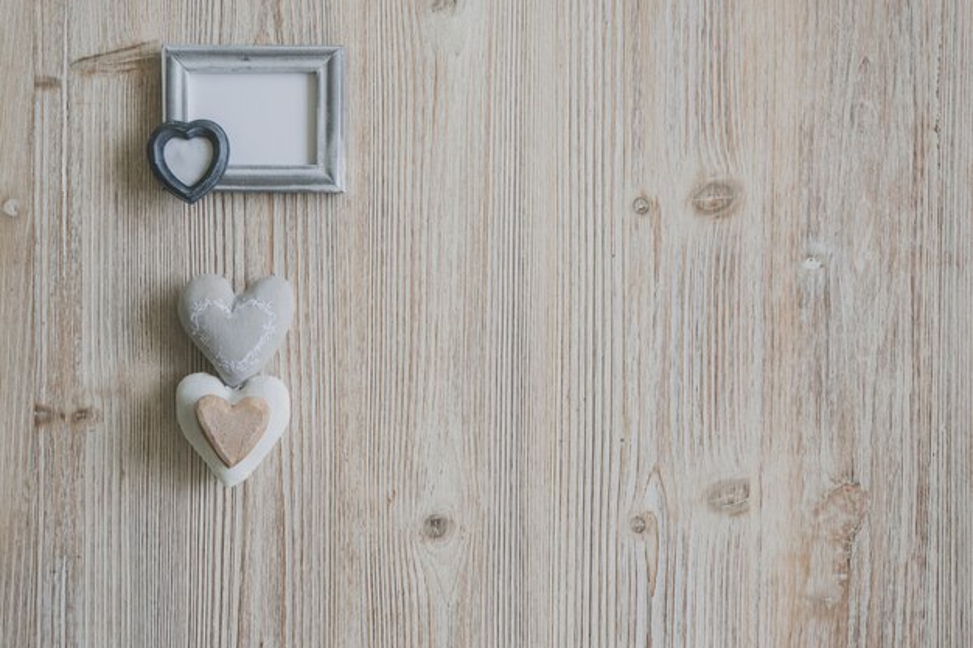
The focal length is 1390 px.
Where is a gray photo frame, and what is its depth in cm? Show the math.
Position in the image: (261, 120)
Endpoints: (162, 53), (344, 154)
Apparent size = sqrt((344 - 162)**2 + (154 - 53)**2) = 208 px
Physical size ~ 11.7 cm
Depth = focal length * physical size / apparent size = 1390 * 11.7 / 208 = 78.2 cm
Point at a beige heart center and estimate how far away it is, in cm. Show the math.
Position in the image: (232, 425)
Endpoints: (196, 418), (265, 431)
Apparent size = sqrt((265 - 196)**2 + (431 - 418)**2) = 70 px
Physical size ~ 3.8 cm
Depth = focal length * physical size / apparent size = 1390 * 3.8 / 70 = 75.5 cm
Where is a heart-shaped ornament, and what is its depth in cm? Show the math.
Position in the image: (237, 322)
Endpoints: (179, 317), (288, 327)
Apparent size = sqrt((288 - 179)**2 + (327 - 317)**2) = 109 px
Physical size ~ 6.1 cm
Depth = focal length * physical size / apparent size = 1390 * 6.1 / 109 = 77.8 cm
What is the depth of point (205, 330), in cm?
77.0
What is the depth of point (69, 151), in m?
0.792
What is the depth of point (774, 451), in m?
0.801
